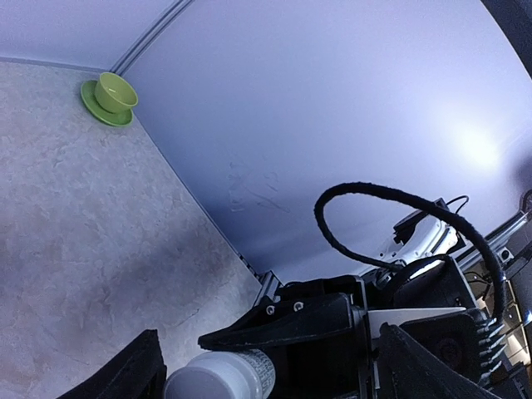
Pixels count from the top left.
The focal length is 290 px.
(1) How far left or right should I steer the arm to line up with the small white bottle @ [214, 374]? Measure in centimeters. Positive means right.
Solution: -1.8
